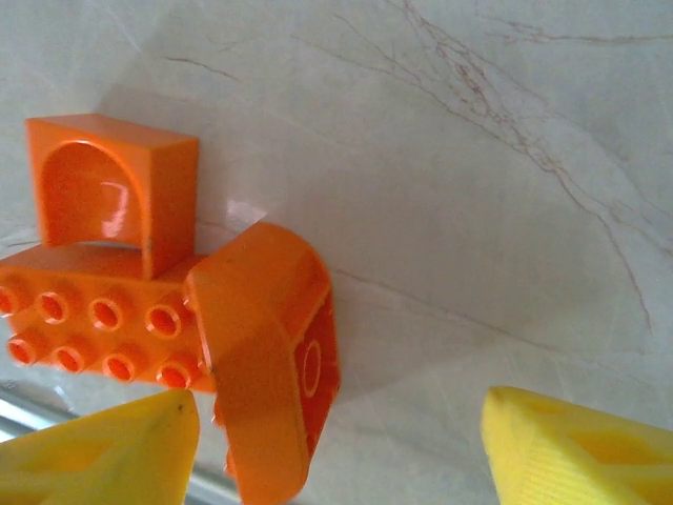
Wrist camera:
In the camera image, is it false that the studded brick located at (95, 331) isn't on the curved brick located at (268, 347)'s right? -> No
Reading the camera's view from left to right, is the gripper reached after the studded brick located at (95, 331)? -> Yes
